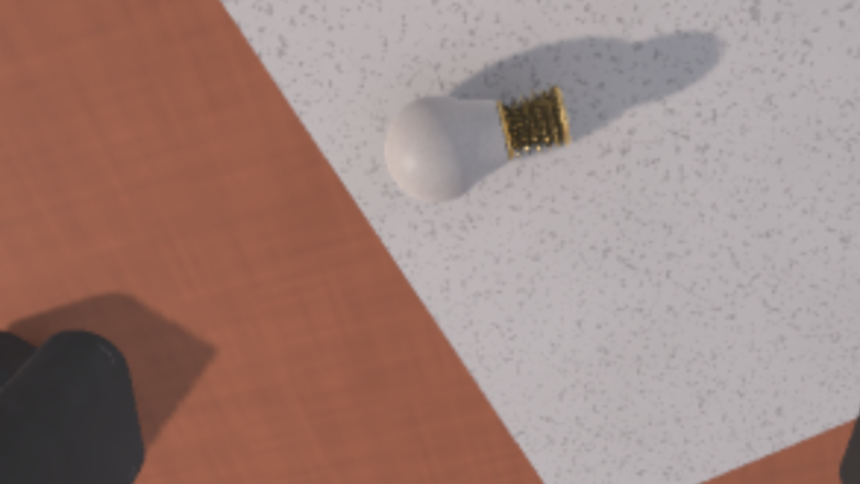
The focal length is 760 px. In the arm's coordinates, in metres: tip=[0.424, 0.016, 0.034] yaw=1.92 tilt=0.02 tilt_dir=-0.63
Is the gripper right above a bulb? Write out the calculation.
Bulb: pixel (468, 139)
Going straight down, the gripper lands at: (470, 192)
Gap right in the picture ≈ -0.002 m
Gap up in the picture ≈ 0.016 m
Picture right, in the arm's axes = (cos(yaw), sin(yaw)) = (cos(1.92), sin(1.92)) = (-0.342, 0.940)
Picture up, in the arm's axes = (-sin(yaw), cos(yaw)) = (-0.940, -0.342)
Move = gap right * picture right + gap up * picture up = -0.002 * (-0.342, 0.940) + 0.016 * (-0.940, -0.342) = (-0.014, -0.007) m
Goal = tip + move = (0.424, 0.016) + (-0.014, -0.007) = (0.410, 0.009) m
Length of the move = sqrt((-0.014)^2 + (-0.007)^2) = 0.016 m
Lined up (within 0.02 m)? 0.016 < 0.02, so yes
